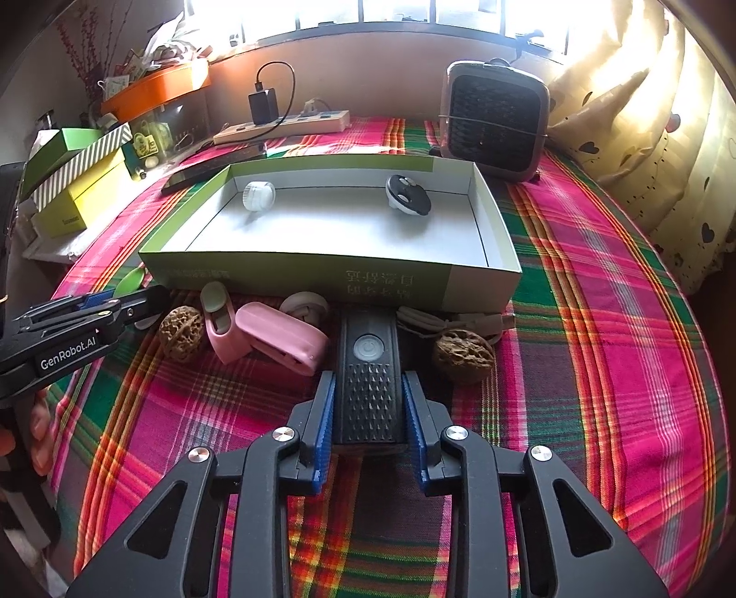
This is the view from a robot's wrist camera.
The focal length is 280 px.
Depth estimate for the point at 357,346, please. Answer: approximately 12.3 cm
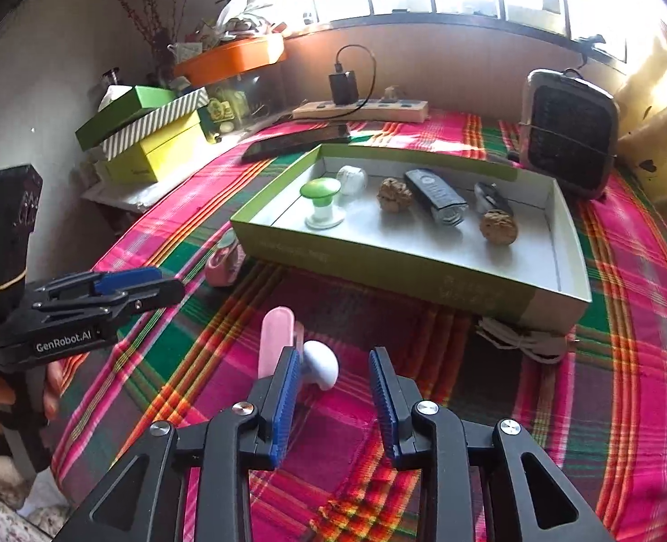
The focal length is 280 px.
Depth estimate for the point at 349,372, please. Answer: approximately 14.2 cm
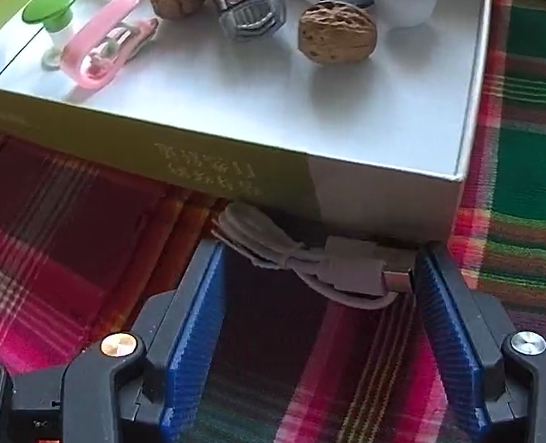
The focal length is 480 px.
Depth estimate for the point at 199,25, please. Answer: approximately 21.0 cm
